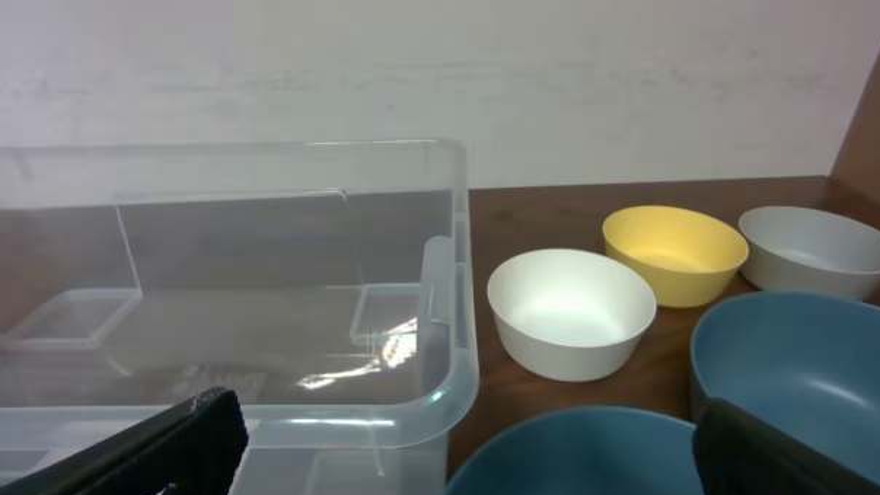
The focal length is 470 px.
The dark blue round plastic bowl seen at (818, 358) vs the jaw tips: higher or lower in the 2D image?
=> Higher.
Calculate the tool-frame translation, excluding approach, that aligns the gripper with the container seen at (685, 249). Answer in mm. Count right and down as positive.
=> 216, 110
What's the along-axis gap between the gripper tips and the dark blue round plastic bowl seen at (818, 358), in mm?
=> 200
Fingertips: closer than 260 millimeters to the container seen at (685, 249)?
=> No.
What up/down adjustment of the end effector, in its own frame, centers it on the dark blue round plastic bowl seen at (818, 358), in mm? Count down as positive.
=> 128
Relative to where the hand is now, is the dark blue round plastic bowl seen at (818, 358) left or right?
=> right
